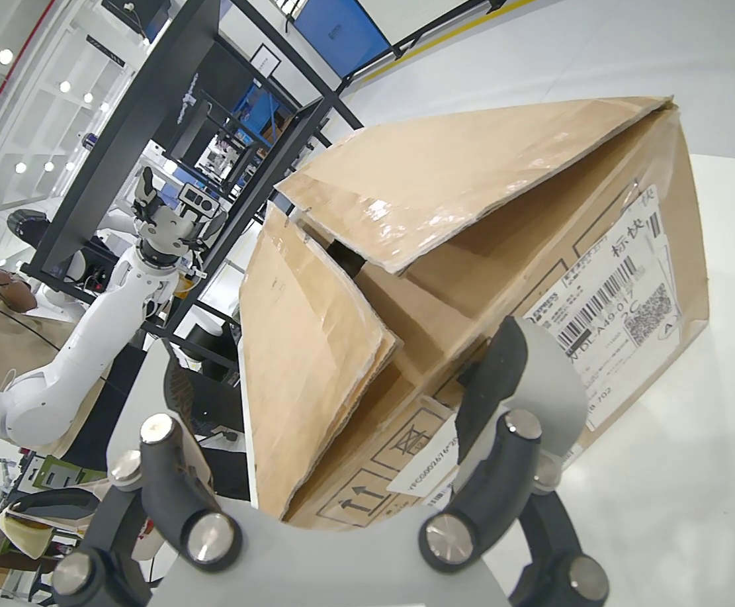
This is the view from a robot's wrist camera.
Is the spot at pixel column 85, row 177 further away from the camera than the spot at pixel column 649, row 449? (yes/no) Yes.
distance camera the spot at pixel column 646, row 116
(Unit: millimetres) 124
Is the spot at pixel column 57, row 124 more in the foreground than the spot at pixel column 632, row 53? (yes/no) No.
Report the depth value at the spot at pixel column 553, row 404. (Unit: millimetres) 79
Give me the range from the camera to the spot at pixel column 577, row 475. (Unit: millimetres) 210
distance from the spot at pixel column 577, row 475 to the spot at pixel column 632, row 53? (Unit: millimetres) 1624
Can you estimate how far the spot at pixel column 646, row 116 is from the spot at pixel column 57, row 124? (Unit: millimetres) 6159
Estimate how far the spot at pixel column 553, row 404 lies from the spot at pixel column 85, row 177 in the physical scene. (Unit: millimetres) 920
